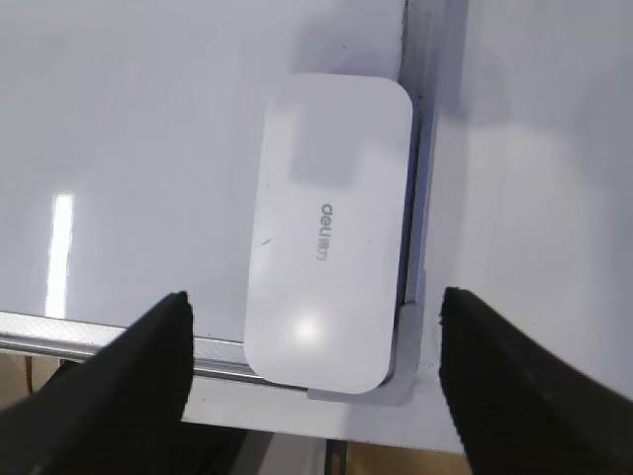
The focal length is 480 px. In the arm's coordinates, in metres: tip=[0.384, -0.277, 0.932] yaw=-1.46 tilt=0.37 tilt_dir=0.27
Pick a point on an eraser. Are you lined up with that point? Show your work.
Eraser: at (326, 233)
Going straight down, the gripper lands at: (322, 267)
Gap right in the image ≈ 0.002 m
Gap up in the image ≈ 0.014 m
Image right, in the arm's axes = (cos(yaw), sin(yaw)) = (cos(-1.46), sin(-1.46)) = (0.111, -0.994)
Image up, in the arm's axes = (-sin(yaw), cos(yaw)) = (0.994, 0.111)
Move = gap right × image right + gap up × image up = 0.002 × (0.111, -0.994) + 0.014 × (0.994, 0.111) = (0.014, 0.000) m
New position = tip + move = (0.384, -0.277) + (0.014, 0.000) = (0.398, -0.277) m
Length of the move = √(0.014² + 0.000²) = 0.014 m
Lined up (within 0.02 m)? 0.014 < 0.02, so yes
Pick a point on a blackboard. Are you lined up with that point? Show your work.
Blackboard: at (138, 149)
Going straight down, the gripper lands at: (322, 267)
Gap right in the image ≈ -0.093 m
Gap up in the image ≈ 0.053 m
Image right, in the arm's axes = (cos(yaw), sin(yaw)) = (cos(-1.46), sin(-1.46)) = (0.111, -0.994)
Image up, in the arm's axes = (-sin(yaw), cos(yaw)) = (0.994, 0.111)
Move = gap right × image right + gap up × image up = -0.093 × (0.111, -0.994) + 0.053 × (0.994, 0.111) = (0.042, 0.098) m
New position = tip + move = (0.384, -0.277) + (0.042, 0.098) = (0.426, -0.179) m
Length of the move = √(0.042² + 0.098²) = 0.107 m
Lined up (within 0.02 m)? 0.107 ≥ 0.02, so no
